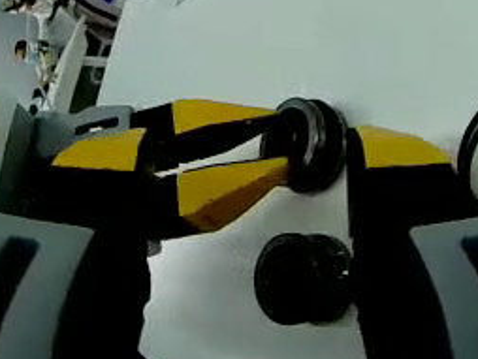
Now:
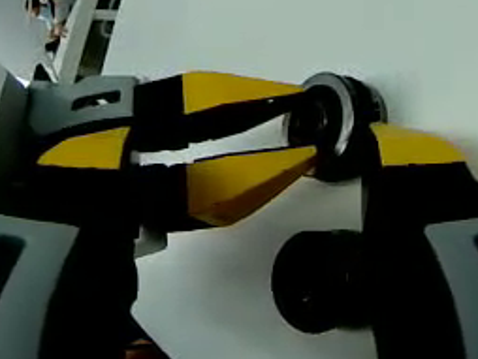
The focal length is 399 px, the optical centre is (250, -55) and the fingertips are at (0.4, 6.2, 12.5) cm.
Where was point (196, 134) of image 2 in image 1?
[185, 155]
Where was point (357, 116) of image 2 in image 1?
[323, 131]
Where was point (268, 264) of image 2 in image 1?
[249, 267]
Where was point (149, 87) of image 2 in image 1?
[143, 114]
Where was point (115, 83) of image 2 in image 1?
[113, 111]
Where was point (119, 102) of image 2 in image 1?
[117, 127]
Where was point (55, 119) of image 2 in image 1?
[60, 142]
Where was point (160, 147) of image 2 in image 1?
[154, 166]
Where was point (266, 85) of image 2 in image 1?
[244, 110]
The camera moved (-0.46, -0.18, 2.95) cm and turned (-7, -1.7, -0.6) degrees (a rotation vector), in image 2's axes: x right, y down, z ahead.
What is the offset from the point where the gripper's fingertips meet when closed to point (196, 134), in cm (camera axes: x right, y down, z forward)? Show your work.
Match in image 1: (185, 155)
Lens distortion: too large to triangulate
Depth ~ 15.0 cm
Right of the camera ~ -2.2 cm
Down from the camera ~ 7.8 cm
From the fingertips = (right, down, depth) - fingertips = (-2.2, 7.8, 15.0) - (0.4, 6.2, 12.5) = (-2.6, 1.6, 2.5) cm
Is that point where the fingertips would close? no
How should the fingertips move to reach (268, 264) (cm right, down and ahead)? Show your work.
Match in image 1: (249, 267)
Lens distortion: too large to triangulate
Depth ~ 14.3 cm
Right of the camera ~ 0.8 cm
Down from the camera ~ 15.0 cm
From the fingertips = (right, down, depth) - fingertips = (0.8, 15.0, 14.3) - (0.4, 6.2, 12.5) = (0.4, 8.8, 1.8) cm
Is that point where the fingertips would close? no
